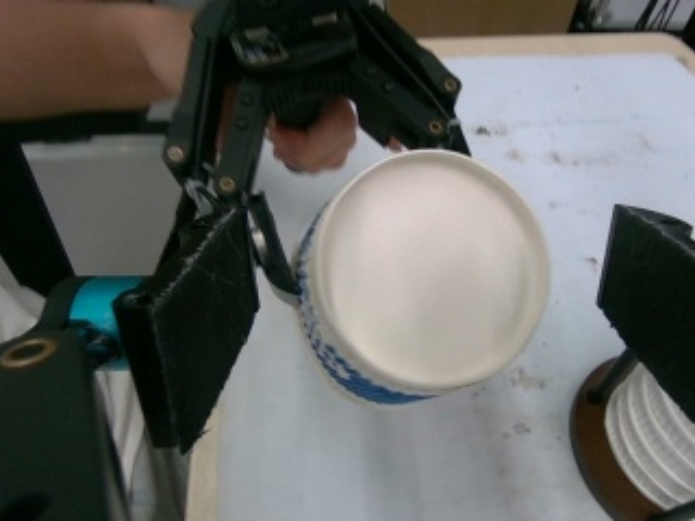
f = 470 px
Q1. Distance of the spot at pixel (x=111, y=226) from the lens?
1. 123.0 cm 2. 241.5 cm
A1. 1.

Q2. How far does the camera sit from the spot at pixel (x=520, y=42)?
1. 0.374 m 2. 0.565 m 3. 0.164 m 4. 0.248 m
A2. 2.

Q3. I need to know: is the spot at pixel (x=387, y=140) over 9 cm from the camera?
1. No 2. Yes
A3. 2.

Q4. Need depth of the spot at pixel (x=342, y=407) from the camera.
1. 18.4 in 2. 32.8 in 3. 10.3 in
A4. 3.

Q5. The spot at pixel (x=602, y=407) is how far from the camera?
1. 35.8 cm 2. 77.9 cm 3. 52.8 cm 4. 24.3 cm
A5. 4.

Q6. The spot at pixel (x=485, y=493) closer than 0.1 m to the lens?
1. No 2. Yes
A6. 1.

